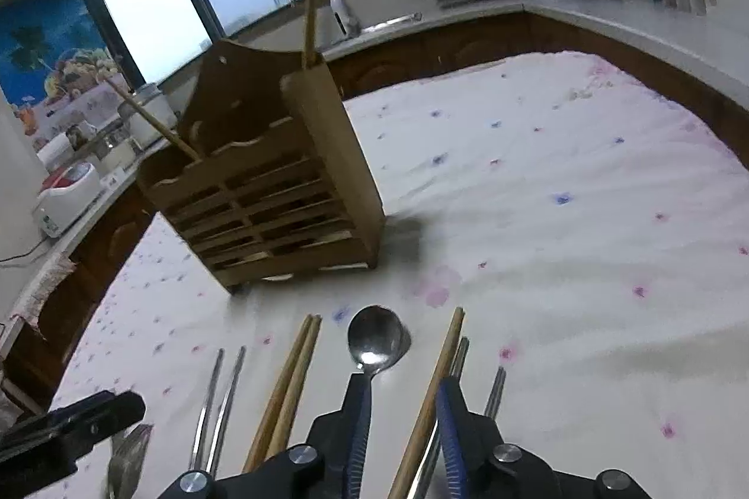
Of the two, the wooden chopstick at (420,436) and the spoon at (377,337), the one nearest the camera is the wooden chopstick.
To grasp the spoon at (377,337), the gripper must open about 1.3 inches.
